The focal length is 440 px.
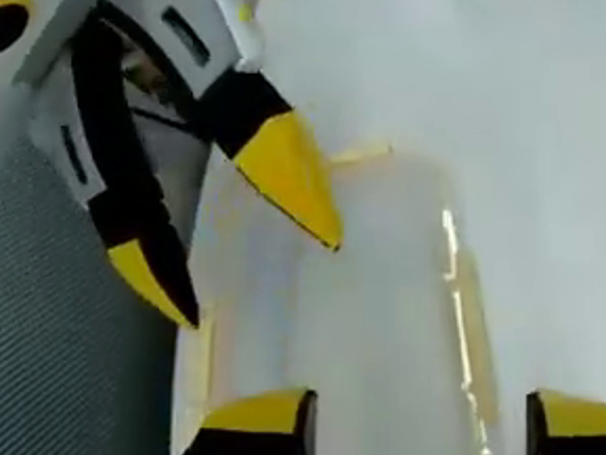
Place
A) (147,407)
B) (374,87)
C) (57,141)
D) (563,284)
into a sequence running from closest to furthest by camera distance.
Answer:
1. (57,141)
2. (563,284)
3. (147,407)
4. (374,87)

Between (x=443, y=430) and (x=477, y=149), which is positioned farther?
(x=477, y=149)

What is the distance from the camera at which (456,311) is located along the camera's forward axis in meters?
0.21

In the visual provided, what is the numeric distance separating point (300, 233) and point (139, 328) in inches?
5.31

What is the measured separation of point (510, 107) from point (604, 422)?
0.23 metres

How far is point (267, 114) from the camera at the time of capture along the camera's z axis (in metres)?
0.14

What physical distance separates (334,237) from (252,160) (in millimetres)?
38

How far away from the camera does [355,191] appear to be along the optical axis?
28.0cm

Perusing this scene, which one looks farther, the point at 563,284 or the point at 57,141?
the point at 563,284

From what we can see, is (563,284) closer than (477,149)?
Yes

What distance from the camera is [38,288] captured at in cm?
23.8

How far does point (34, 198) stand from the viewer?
0.25 metres

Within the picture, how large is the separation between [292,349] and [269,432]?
0.516 ft

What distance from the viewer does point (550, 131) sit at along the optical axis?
239 mm

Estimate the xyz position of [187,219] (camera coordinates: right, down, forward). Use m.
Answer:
(-0.093, -0.006, 0.347)

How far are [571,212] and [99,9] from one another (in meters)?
0.25

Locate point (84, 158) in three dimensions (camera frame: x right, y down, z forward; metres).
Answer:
(-0.093, -0.026, 0.168)

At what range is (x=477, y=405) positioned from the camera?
18.6cm

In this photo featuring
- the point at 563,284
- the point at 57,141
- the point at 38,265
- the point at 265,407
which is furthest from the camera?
the point at 38,265

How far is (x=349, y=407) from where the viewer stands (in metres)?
0.21

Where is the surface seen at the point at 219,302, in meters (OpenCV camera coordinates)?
(-0.055, 0.048, 0.282)

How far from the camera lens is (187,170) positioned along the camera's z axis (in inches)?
13.95

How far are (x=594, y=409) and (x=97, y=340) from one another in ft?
0.91
